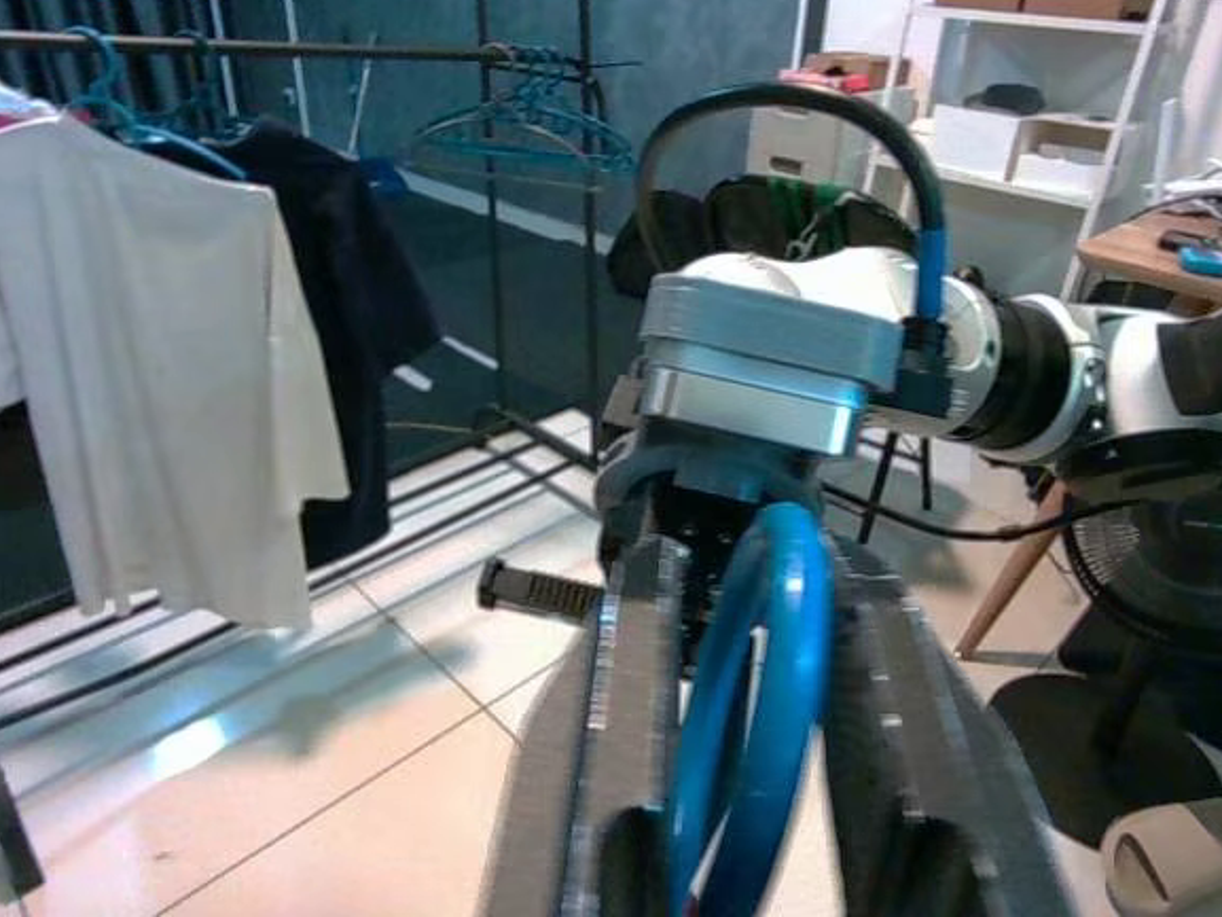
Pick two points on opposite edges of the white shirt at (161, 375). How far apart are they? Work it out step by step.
True size ≈ 36.0 cm
Opposite edges: (31, 413), (312, 331)
Size in pixels = sqrt((312 - 31)^2 + (413 - 331)^2) = 293 px
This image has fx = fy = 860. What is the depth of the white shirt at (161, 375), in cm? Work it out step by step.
Depth = focal length * true size / size in pixels = 860 * 36.0 / 293 = 105.7 cm
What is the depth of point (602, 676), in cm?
7.7
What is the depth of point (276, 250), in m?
0.916
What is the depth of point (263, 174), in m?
0.932
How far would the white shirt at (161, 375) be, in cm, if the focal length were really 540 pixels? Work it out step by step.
Depth = focal length * true size / size in pixels = 540 * 36.0 / 293 = 66.3 cm
